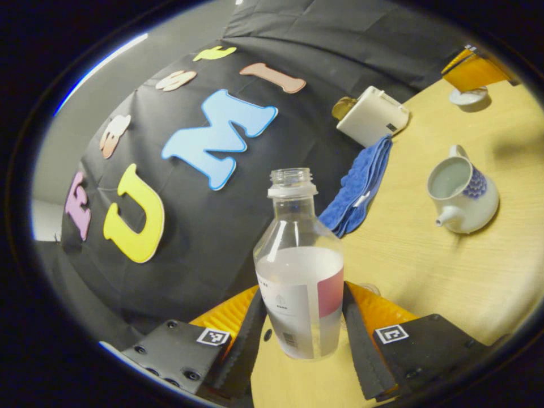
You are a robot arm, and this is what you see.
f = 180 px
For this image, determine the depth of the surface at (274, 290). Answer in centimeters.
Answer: 9.6 centimeters
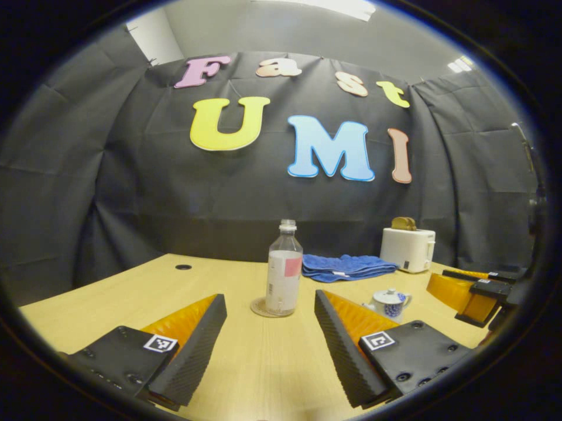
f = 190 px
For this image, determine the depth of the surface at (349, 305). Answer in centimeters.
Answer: 11.4 centimeters
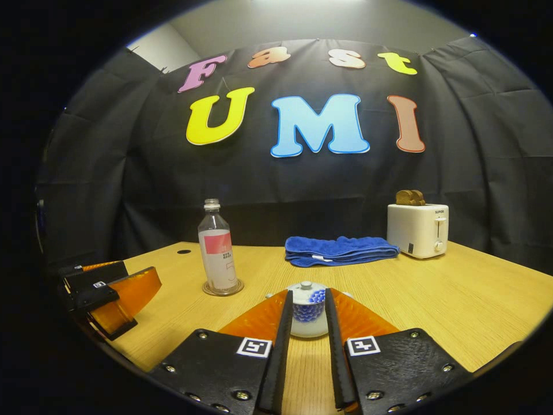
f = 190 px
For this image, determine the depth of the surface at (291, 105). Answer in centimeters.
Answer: 67.0 centimeters
